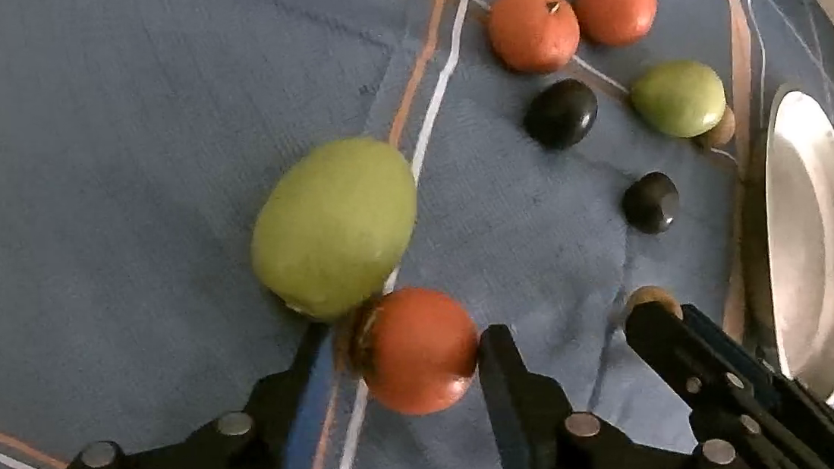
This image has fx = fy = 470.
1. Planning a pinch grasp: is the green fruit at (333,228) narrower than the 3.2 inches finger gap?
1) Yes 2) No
1
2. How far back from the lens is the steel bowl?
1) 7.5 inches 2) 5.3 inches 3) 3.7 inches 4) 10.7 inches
4
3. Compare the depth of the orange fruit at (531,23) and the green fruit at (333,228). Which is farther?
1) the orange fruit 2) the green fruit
1
